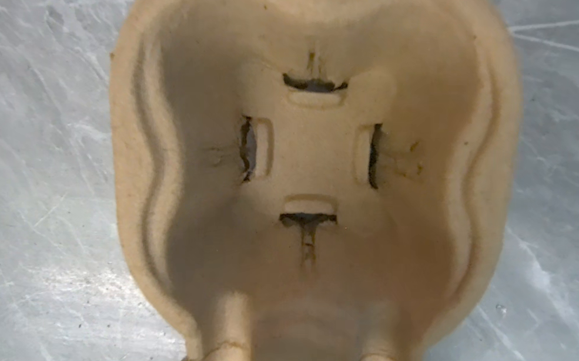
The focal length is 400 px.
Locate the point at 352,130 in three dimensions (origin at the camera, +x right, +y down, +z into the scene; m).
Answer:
(0.023, -0.017, 0.142)

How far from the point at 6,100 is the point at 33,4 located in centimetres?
3.8

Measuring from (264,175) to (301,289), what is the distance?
43 mm

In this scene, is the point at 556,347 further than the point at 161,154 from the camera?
Yes

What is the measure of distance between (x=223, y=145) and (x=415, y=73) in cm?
6.4

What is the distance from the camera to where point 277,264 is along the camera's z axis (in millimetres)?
130

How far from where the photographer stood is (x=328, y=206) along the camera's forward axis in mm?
146

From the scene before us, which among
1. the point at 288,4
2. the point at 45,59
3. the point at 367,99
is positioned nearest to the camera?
the point at 288,4

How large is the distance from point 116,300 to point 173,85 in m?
0.113

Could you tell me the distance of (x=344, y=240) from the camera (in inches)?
5.52

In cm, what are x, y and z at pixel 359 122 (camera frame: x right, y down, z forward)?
(2.5, -1.9, 14.2)

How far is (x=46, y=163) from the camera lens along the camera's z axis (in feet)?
0.563

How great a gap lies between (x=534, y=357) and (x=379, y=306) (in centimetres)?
11.7

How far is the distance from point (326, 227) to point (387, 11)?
72 mm

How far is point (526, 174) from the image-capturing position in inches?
6.64

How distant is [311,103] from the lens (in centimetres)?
14.0

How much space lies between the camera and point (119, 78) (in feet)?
0.341

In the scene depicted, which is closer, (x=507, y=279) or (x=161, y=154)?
(x=161, y=154)

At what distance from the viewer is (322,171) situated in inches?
5.73

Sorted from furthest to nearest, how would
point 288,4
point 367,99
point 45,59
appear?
point 45,59 → point 367,99 → point 288,4

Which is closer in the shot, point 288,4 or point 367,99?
point 288,4

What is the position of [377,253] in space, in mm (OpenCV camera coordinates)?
(31, 24, 135)

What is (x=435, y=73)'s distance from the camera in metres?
0.112
